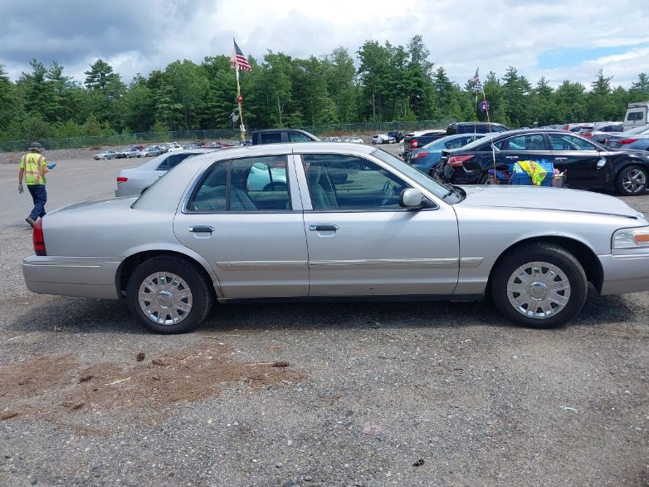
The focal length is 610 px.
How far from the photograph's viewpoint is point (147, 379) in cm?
448

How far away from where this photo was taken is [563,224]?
4.94 m

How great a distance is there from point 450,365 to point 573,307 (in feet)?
4.18

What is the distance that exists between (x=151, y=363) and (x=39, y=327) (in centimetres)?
172

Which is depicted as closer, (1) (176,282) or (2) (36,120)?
(1) (176,282)

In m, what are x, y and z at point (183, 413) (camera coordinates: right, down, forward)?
(-0.91, 1.10, 3.94)

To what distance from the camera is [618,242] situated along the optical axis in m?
4.93

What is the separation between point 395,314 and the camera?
5.59 meters

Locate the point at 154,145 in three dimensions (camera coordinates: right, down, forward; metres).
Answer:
(-18.57, -10.67, 66.87)

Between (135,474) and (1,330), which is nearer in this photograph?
(135,474)

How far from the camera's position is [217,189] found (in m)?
5.29

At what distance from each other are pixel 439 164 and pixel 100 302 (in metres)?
8.95

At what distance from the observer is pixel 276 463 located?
3336 mm

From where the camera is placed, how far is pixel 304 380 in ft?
14.2

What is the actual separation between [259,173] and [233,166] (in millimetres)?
236

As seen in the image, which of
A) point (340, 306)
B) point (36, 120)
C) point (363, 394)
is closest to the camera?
point (363, 394)

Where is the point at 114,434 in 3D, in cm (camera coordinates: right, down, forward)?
(-128, 117, 373)

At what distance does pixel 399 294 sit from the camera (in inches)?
202

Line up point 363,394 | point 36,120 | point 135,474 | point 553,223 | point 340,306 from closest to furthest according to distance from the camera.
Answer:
point 135,474, point 363,394, point 553,223, point 340,306, point 36,120

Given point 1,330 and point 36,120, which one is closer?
point 1,330

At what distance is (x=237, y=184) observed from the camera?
17.4ft

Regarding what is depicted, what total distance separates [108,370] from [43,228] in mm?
1550

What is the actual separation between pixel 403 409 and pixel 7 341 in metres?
3.71
